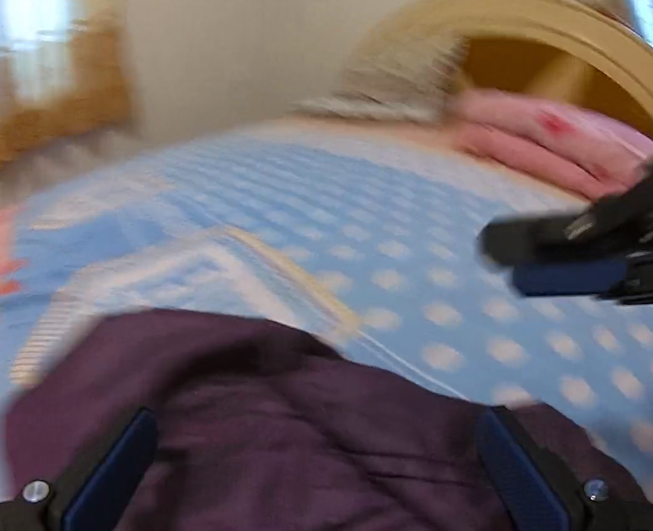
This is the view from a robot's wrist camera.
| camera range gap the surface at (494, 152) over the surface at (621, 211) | 0.72 m |
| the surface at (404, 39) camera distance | 1.40 m |
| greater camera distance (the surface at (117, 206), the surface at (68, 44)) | the surface at (68, 44) |
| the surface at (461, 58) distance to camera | 1.23 m |
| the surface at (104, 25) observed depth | 1.43 m |
